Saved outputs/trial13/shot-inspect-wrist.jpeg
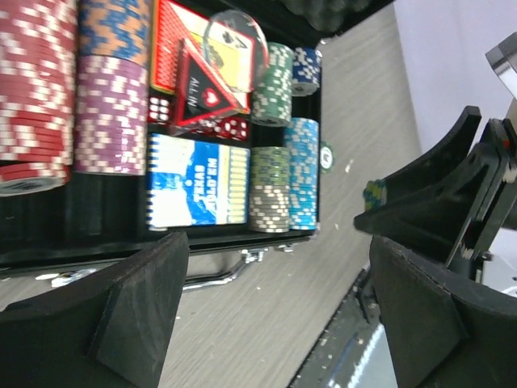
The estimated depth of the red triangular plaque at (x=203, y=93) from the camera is 10 inches.
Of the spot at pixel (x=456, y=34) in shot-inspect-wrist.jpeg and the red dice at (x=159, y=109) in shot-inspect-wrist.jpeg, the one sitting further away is the spot at pixel (x=456, y=34) in shot-inspect-wrist.jpeg.
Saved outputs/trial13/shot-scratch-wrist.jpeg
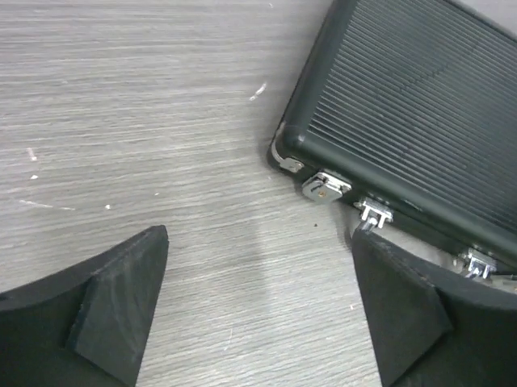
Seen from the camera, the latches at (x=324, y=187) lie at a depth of 10 inches.
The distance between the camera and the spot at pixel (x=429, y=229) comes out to 11 inches.
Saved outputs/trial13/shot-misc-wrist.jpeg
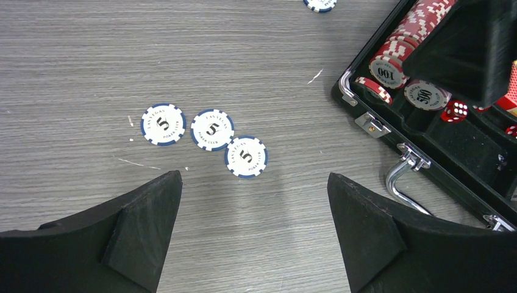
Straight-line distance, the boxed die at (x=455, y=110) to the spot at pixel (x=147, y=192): 12 inches.
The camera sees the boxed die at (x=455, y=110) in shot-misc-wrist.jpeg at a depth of 10 inches.
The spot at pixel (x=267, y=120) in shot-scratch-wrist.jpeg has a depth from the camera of 12 inches.
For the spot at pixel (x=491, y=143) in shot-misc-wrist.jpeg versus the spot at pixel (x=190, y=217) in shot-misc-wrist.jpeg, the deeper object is the spot at pixel (x=491, y=143) in shot-misc-wrist.jpeg.
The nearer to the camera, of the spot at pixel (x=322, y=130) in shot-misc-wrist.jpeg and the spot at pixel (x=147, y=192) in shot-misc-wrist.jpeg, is the spot at pixel (x=147, y=192) in shot-misc-wrist.jpeg.
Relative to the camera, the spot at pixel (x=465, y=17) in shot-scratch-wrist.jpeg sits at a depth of 12 inches.
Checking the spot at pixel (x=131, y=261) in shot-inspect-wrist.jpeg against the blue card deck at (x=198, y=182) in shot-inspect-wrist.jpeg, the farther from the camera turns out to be the blue card deck at (x=198, y=182) in shot-inspect-wrist.jpeg.
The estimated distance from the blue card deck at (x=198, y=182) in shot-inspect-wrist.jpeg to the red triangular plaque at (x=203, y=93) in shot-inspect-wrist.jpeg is 3 inches.
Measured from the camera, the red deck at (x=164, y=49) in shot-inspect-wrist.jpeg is 10 inches away.
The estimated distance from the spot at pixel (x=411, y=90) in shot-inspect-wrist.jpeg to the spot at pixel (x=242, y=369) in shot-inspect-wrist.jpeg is 23 inches.
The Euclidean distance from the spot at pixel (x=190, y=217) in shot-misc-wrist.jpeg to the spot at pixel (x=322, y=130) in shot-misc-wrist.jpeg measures 6 inches.
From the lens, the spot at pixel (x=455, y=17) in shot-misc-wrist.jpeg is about 6 inches away.
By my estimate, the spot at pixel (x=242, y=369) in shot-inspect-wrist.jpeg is 14 inches from the camera.
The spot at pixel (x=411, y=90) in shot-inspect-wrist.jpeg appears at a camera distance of 26 inches.
